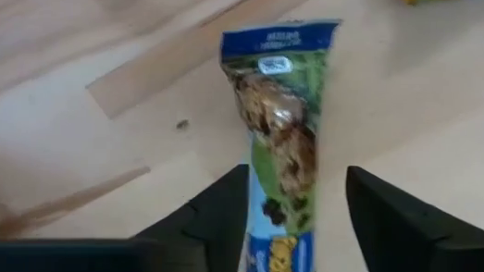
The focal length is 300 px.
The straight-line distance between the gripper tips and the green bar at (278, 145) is 2.1 cm.
